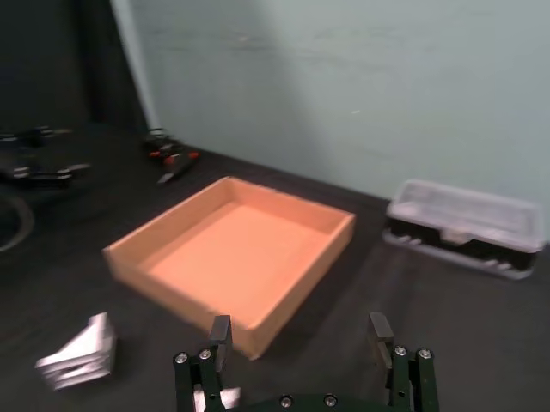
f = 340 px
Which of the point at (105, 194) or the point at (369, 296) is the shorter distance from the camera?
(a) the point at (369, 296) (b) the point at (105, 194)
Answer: (a) the point at (369, 296)
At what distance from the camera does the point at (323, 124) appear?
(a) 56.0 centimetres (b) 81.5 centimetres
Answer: (b) 81.5 centimetres
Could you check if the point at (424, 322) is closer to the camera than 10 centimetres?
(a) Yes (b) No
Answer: (b) No
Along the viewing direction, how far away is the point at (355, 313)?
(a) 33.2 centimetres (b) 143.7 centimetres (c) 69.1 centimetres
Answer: (a) 33.2 centimetres
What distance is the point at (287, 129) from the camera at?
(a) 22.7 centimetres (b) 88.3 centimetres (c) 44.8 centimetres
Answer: (b) 88.3 centimetres
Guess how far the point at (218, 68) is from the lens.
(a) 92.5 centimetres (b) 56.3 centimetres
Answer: (a) 92.5 centimetres
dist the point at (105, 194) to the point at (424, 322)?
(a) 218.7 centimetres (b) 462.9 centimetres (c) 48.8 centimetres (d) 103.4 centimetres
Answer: (c) 48.8 centimetres
